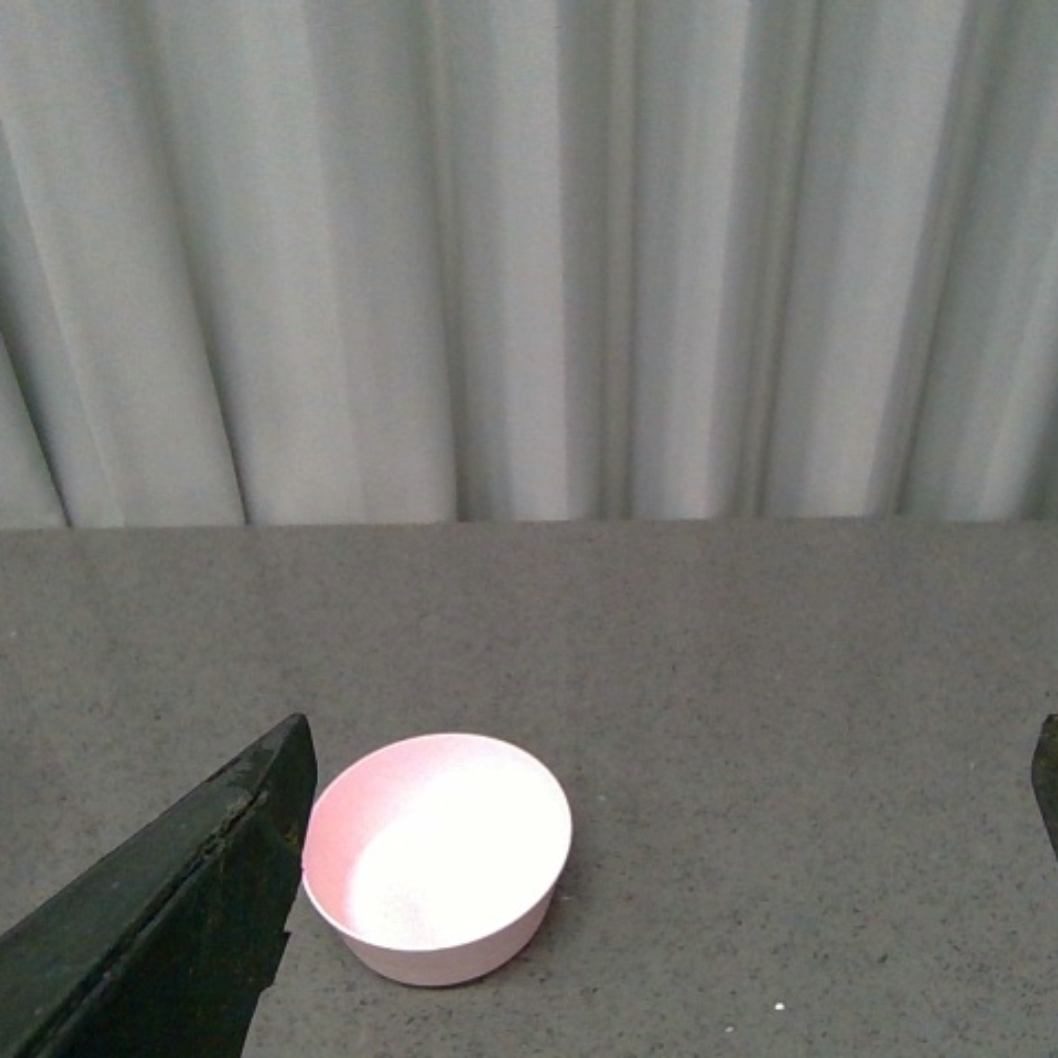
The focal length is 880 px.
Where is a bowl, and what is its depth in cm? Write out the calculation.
Pixel: (439, 838)
Edge pixels: (436, 735), (436, 984)
Size in pixels = 984 - 735 = 249 px
Actual size: about 12.3 cm
Distance from the camera = focal length * actual size / size in pixels = 880 * 12.3 / 249 = 43.5 cm
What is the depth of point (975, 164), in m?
0.653
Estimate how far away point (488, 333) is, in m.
0.674
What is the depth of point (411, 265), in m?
0.628
